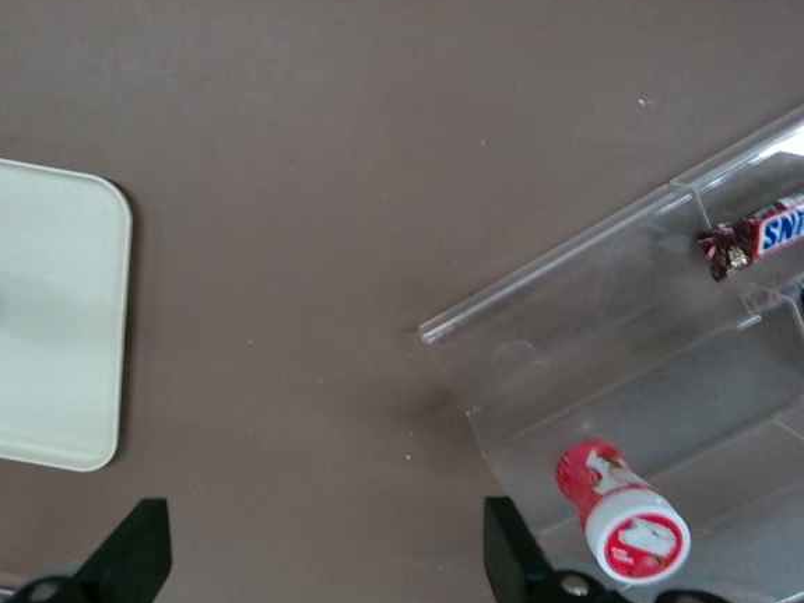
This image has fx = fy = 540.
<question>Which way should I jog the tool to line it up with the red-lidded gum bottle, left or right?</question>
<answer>right</answer>
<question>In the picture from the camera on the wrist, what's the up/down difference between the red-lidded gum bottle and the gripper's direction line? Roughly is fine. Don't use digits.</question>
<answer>down: seventy-eight millimetres</answer>
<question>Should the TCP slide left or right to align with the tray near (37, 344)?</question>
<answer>left</answer>
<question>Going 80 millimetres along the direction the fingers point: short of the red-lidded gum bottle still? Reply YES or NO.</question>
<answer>YES</answer>
